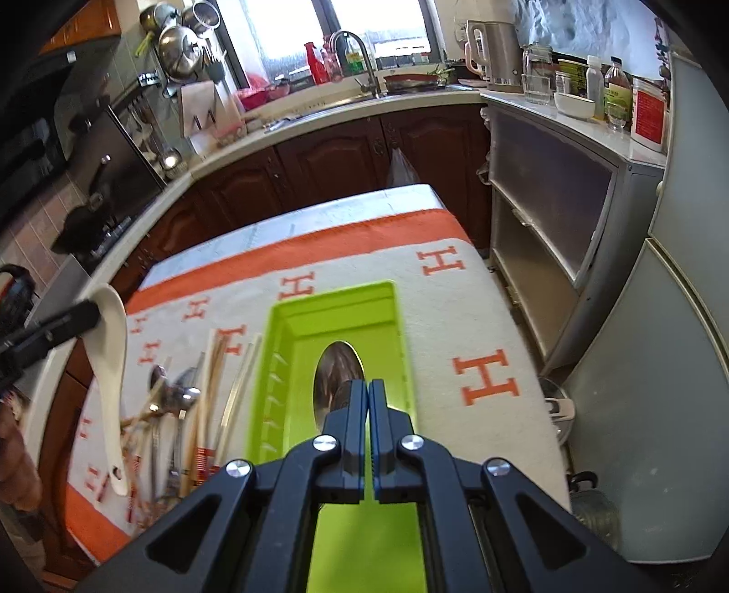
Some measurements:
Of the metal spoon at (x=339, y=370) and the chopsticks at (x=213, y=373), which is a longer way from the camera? the chopsticks
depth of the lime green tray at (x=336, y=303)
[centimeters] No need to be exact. About 25 centimeters.
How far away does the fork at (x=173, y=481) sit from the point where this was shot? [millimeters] Looks like 195 millimeters.
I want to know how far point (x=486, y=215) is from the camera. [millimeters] The camera is 1005 millimeters from point (x=486, y=215).
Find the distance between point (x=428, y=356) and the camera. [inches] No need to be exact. Somewhere near 9 inches.
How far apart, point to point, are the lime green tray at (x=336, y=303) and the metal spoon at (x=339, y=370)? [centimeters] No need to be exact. Close to 12 centimeters.
